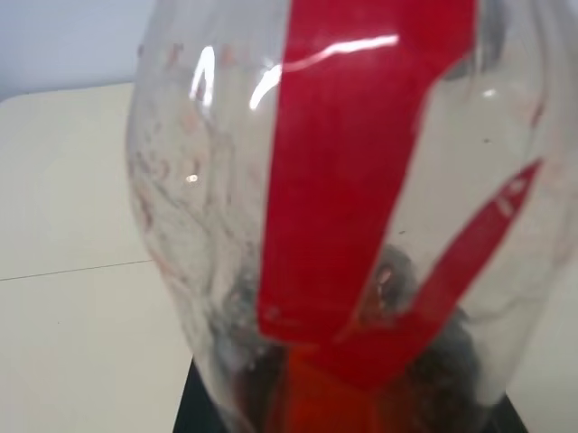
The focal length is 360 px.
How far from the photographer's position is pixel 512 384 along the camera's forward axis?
5.95 inches

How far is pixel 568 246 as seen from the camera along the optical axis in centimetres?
19.3

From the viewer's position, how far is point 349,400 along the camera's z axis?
8.3cm

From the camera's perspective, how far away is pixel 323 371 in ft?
0.300

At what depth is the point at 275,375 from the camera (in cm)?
9.0

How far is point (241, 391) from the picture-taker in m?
0.105

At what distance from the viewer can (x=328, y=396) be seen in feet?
0.279

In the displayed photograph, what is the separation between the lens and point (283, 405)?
8.5 centimetres
